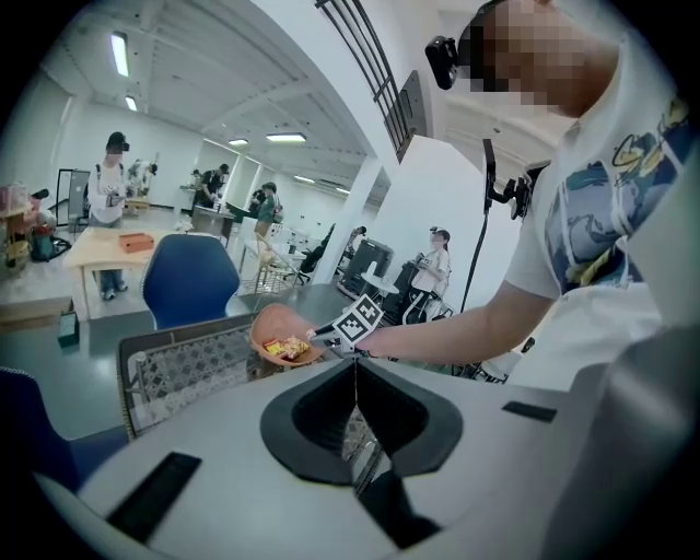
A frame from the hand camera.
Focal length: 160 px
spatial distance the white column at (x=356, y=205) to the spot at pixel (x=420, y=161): 1.8 metres
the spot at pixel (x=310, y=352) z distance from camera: 0.5 metres
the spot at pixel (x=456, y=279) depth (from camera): 2.6 metres
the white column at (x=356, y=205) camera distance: 2.6 metres
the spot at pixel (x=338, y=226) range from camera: 2.7 metres
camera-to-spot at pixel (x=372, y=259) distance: 2.7 metres
